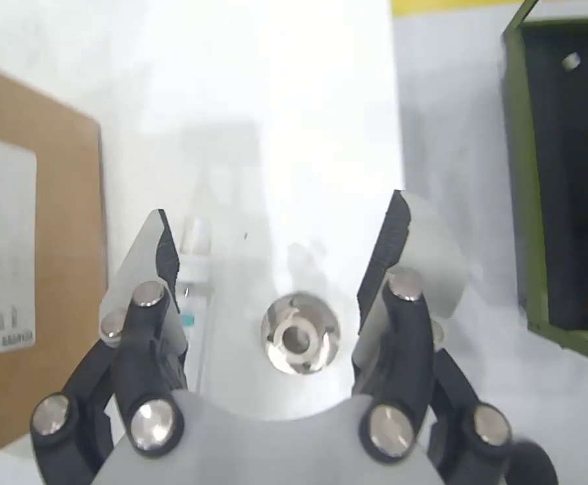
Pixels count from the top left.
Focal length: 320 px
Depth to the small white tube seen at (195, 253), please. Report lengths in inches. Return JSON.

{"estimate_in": 10.0}

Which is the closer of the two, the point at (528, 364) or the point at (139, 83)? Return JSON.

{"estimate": "point at (139, 83)"}

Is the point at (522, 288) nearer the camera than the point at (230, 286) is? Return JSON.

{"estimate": false}

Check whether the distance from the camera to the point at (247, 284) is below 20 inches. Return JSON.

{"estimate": true}

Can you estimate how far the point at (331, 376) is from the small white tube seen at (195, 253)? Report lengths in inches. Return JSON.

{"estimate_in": 5.5}

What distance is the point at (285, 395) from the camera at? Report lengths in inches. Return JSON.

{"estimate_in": 9.4}

